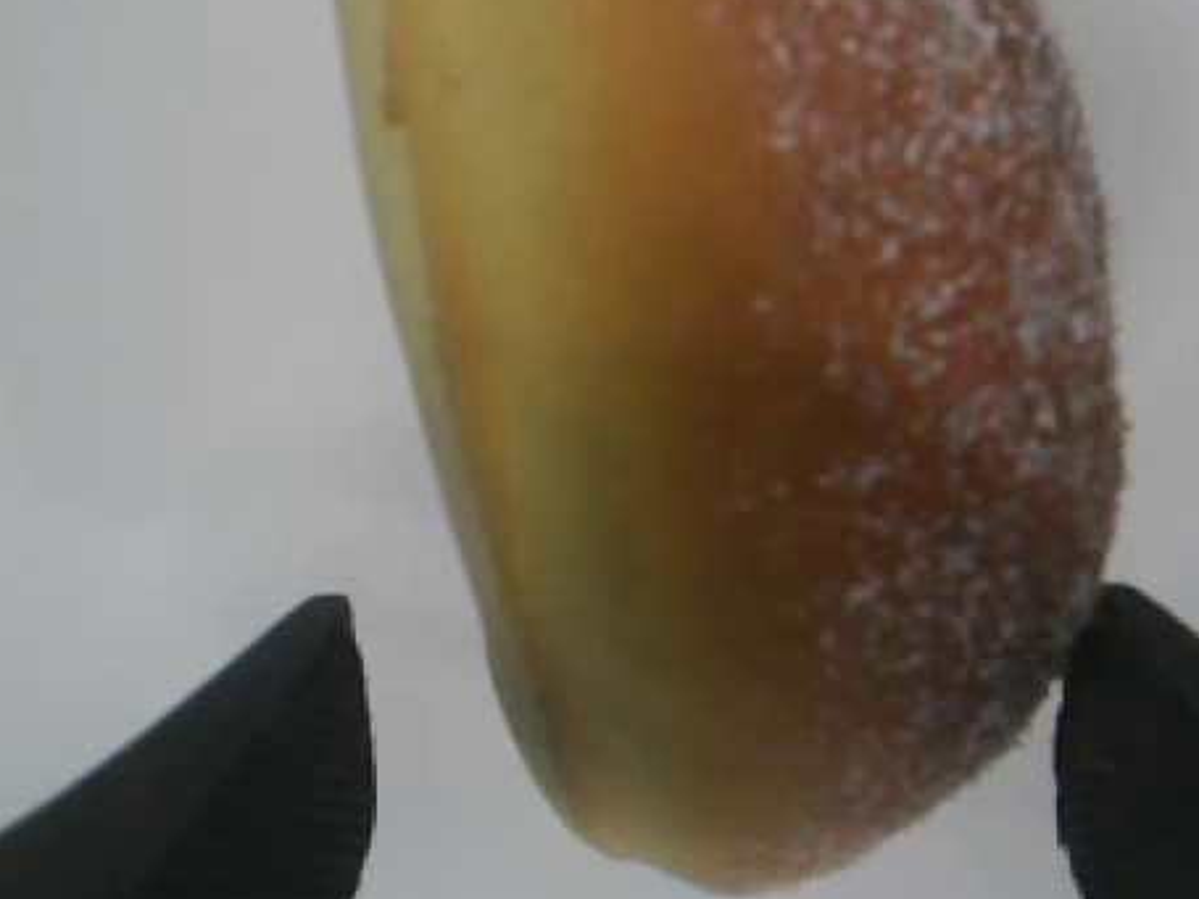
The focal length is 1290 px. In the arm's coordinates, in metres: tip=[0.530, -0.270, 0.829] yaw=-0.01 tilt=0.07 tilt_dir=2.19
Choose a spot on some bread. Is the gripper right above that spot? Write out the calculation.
Bread: pixel (733, 193)
Where the gripper would land: (707, 629)
Offset right in the image ≈ 0.002 m
Offset up in the image ≈ 0.047 m
Image right, in the arm's axes = (cos(yaw), sin(yaw)) = (cos(-0.01), sin(-0.01)) = (1.000, -0.010)
Image up, in the arm's axes = (-sin(yaw), cos(yaw)) = (0.010, 1.000)
Move = offset right × image right + offset up × image up = 0.002 × (1.000, -0.010) + 0.047 × (0.010, 1.000) = (0.002, 0.047) m
Target = tip + move = (0.530, -0.270) + (0.002, 0.047) = (0.532, -0.223) m
Length of the move = √(0.002² + 0.047²) = 0.047 m
Lined up (within 0.02 m)? 0.047 ≥ 0.02, so no
